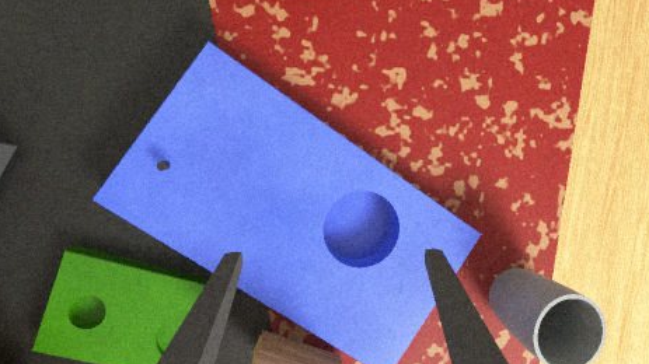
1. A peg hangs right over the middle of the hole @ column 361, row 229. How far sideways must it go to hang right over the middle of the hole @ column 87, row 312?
13.8 cm
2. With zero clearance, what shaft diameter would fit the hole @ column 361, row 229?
4.0 cm
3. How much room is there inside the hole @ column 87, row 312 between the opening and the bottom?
0.7 cm
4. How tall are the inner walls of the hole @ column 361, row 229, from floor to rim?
1.5 cm
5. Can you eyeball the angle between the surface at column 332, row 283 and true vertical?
90°
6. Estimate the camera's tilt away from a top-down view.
8°
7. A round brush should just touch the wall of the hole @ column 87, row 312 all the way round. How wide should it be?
1.7 cm
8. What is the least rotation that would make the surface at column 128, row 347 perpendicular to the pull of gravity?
0°
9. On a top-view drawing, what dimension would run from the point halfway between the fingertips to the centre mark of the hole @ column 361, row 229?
2.5 cm
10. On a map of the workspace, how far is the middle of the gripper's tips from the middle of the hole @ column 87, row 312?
11.9 cm
